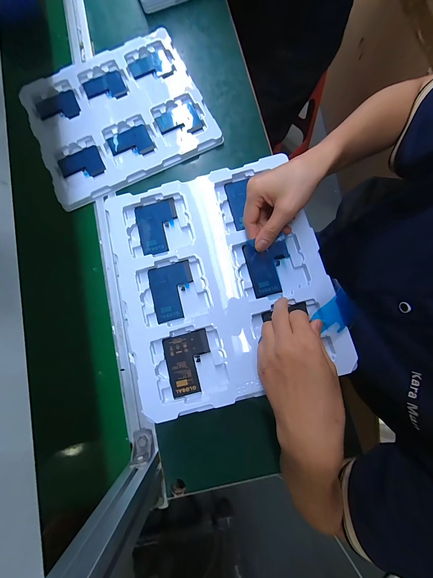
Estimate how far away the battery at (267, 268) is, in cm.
32.7
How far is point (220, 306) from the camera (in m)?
0.31
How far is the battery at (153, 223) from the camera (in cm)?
34.1
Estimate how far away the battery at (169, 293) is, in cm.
32.5
